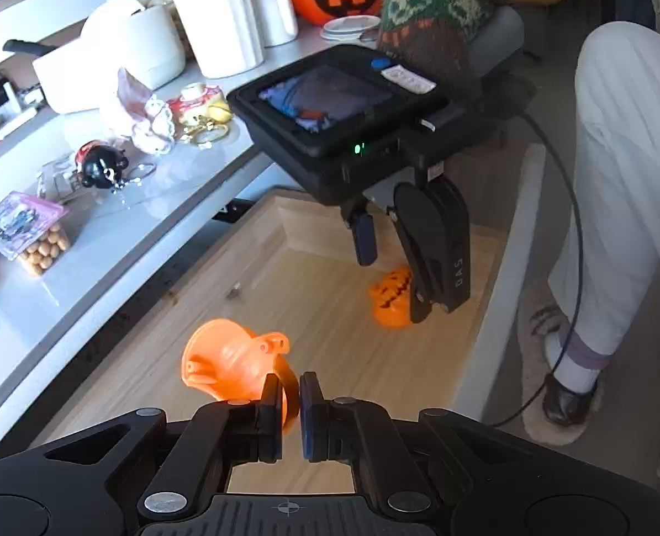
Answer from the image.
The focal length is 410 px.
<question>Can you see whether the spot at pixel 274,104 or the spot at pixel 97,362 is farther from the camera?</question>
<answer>the spot at pixel 97,362</answer>
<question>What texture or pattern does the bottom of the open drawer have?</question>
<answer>Light wood grain</answer>
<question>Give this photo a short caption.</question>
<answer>Two grippers over an open wooden drawer</answer>
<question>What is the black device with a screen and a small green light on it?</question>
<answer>It is another gripper device, with dark fingers reaching down.</answer>
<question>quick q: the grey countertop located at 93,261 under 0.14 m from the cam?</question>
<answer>no</answer>
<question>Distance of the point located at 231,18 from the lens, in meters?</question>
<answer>0.381 m</answer>
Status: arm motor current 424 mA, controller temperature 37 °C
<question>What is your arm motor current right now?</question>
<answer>My arm motor current is 424 mA.</answer>
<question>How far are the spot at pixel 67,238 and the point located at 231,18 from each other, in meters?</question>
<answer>0.309 m</answer>
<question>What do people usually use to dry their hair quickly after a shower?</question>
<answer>A hair dryer</answer>
